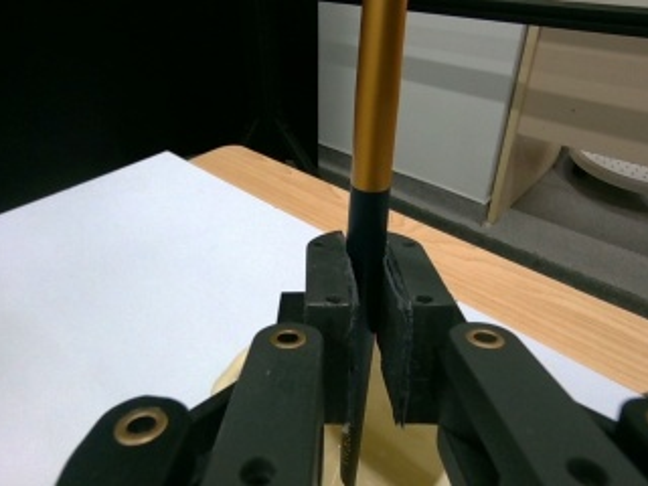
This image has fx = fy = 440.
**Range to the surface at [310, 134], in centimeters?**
151.9 centimeters.

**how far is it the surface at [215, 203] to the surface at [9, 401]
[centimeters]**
24.2 centimeters.

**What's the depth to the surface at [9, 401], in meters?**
0.264 meters.

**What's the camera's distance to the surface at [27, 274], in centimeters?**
36.1 centimeters.

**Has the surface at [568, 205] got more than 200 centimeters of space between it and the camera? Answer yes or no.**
No.

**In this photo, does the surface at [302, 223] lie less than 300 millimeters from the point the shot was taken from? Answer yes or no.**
No.

